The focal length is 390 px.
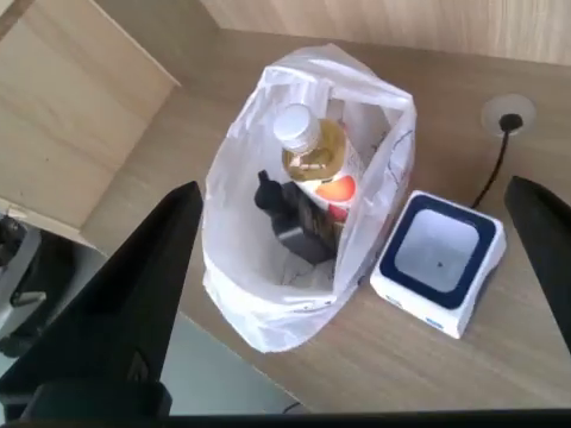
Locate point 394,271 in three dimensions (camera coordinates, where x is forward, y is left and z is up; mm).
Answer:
(363, -105, -55)

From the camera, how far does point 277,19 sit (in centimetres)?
63.1

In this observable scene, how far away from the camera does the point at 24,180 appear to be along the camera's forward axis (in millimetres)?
631

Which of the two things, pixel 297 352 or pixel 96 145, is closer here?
pixel 297 352

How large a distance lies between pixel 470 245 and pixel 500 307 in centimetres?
7.6

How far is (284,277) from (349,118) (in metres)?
0.215

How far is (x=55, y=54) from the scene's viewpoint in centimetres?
59.9

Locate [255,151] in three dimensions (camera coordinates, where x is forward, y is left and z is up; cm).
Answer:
(52.5, 3.9, 8.4)

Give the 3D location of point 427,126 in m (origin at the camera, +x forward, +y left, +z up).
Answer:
(0.484, -0.184, 0.113)

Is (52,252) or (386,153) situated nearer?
(386,153)

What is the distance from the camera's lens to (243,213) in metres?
0.506

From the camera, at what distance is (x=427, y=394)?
0.358 m

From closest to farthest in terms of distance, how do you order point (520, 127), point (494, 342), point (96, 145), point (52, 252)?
point (494, 342) → point (520, 127) → point (96, 145) → point (52, 252)

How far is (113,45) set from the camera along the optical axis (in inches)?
25.60

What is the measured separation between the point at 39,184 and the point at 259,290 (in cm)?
45.8

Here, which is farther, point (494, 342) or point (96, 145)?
point (96, 145)

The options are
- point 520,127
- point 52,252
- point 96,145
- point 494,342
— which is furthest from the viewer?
point 52,252

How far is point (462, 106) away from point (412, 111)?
0.118m

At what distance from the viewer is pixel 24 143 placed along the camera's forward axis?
24.18 inches

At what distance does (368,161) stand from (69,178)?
50.1 cm

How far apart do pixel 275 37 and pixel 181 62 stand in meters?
0.181

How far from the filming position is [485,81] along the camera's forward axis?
0.468 metres

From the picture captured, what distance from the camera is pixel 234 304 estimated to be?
1.359 ft
